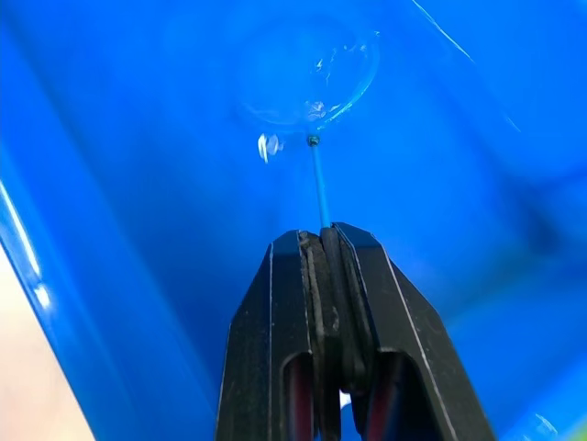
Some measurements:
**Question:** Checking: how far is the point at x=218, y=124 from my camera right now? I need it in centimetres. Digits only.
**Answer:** 15.8

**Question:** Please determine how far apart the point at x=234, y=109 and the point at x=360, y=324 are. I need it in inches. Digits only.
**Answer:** 4.9

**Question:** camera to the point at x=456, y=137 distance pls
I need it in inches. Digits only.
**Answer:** 6.6

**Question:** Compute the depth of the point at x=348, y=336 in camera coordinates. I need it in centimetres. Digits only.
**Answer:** 6.2

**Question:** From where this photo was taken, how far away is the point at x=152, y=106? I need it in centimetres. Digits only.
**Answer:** 16.1

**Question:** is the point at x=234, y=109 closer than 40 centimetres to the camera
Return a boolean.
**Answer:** True

